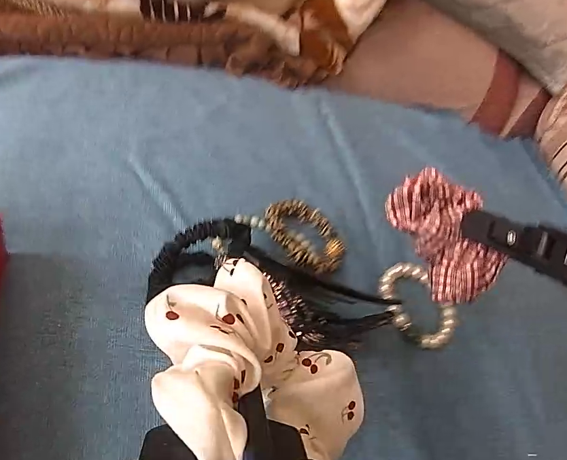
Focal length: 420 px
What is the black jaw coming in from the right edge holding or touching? It is touching a red and white checked scrunchie.
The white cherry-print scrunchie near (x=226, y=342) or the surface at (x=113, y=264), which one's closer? The white cherry-print scrunchie near (x=226, y=342).
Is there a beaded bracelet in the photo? Yes, there is a beaded bracelet in the photo.
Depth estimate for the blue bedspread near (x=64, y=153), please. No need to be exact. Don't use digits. Twenty-seven centimetres.
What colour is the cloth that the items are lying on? Blue
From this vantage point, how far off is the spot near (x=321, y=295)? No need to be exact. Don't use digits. Twenty-three centimetres.
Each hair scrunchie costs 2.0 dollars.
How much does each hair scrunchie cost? Each hair scrunchie costs 2.0 dollars.
